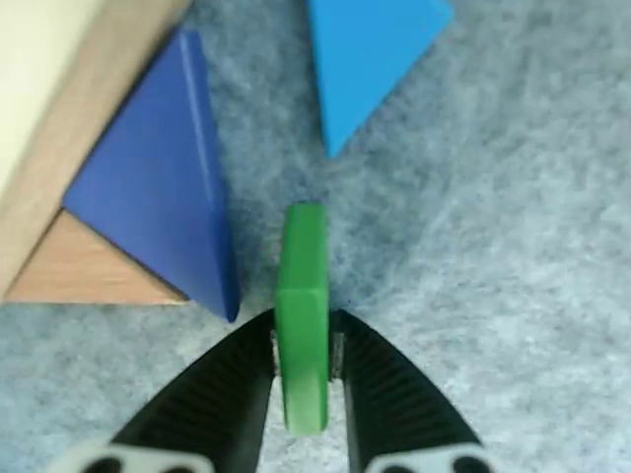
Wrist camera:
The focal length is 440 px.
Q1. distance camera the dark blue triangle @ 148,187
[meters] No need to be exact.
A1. 0.09 meters

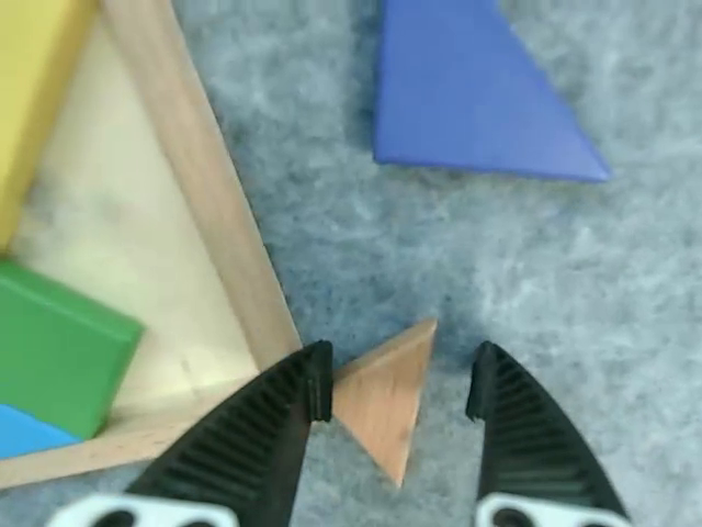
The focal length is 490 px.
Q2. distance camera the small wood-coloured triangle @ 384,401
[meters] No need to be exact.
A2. 0.11 meters

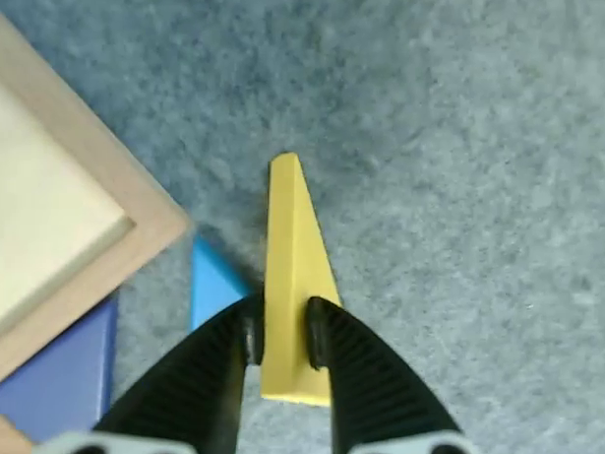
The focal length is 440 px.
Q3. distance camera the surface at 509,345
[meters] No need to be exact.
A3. 0.16 meters

